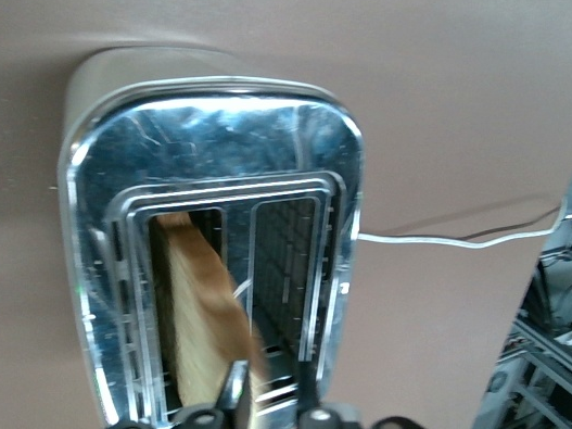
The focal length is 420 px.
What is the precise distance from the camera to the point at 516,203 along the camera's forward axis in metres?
0.599

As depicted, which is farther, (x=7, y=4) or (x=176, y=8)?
(x=176, y=8)

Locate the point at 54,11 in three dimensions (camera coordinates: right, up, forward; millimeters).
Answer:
(-156, 137, 292)

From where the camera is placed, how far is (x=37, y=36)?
294 mm

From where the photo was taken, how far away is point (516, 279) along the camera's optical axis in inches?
27.15

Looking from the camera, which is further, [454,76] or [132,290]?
[454,76]

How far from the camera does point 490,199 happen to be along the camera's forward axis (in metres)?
0.569

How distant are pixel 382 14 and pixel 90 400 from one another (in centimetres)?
48.2

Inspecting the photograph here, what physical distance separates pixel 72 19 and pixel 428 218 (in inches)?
16.90

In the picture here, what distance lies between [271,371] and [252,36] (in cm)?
26.4

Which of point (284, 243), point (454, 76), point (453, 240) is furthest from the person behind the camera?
point (453, 240)

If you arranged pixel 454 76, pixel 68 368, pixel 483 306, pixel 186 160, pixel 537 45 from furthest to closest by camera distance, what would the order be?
pixel 483 306 → pixel 537 45 → pixel 454 76 → pixel 68 368 → pixel 186 160

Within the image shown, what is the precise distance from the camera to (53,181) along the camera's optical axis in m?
0.336

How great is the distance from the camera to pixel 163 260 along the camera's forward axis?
0.212 meters

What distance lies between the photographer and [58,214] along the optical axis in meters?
0.347

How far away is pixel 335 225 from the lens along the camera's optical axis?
0.241 m

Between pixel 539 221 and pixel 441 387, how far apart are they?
1.118ft

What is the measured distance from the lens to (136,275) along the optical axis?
20.1 centimetres

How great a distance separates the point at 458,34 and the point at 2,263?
47.6 cm

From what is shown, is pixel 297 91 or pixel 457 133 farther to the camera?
pixel 457 133

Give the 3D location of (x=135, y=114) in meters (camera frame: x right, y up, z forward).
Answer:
(-0.060, 0.040, 0.172)

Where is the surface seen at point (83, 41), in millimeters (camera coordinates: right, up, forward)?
(-144, 122, 306)

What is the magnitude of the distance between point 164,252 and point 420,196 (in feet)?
1.240
